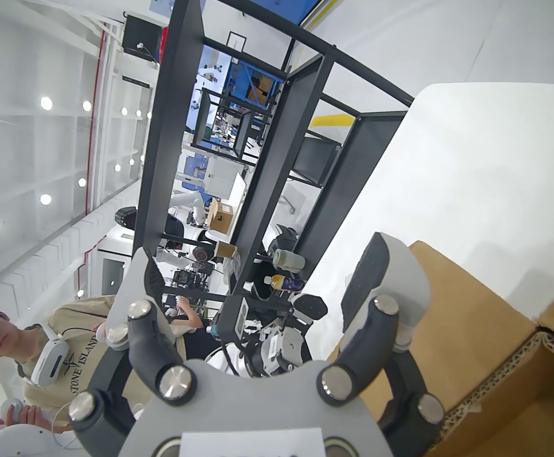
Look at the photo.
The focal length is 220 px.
Prompt: Tell me the distance from the camera to the spot at pixel (x=368, y=117).
A: 164 centimeters B: 117 centimeters C: 83 centimeters D: 59 centimeters
Response: C

Prompt: Can you estimate how far the spot at pixel (x=507, y=182) is from the spot at pixel (x=430, y=97)?
A: 13 centimeters B: 8 centimeters C: 22 centimeters
Response: C

Prompt: Tell me the distance between the spot at pixel (x=143, y=24) and the spot at pixel (x=157, y=122).
A: 294 centimeters B: 139 centimeters
Response: A

